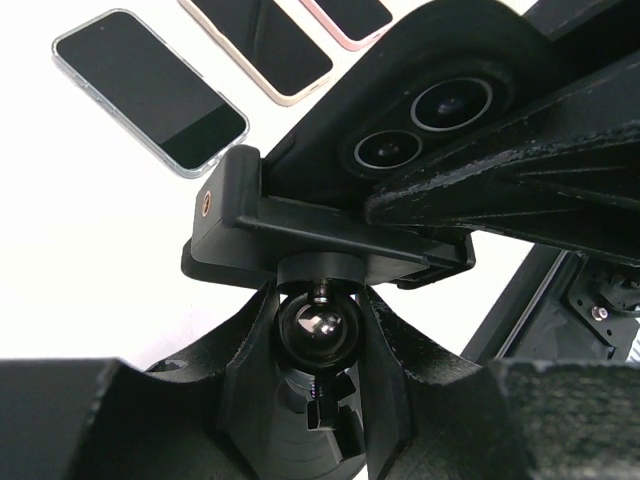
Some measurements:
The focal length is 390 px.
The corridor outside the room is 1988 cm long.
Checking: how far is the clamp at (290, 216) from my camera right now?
~0.103 m.
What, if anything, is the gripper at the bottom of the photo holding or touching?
A black phone mount
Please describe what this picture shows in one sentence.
A black phone mount with a ball joint stands between dark gripper jaws, above a white surface on which several phones are lying.
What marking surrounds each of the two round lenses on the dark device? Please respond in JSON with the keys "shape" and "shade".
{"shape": "ring", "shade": "light"}
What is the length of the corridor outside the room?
1988 cm
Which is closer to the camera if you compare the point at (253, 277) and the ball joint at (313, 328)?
The ball joint at (313, 328).
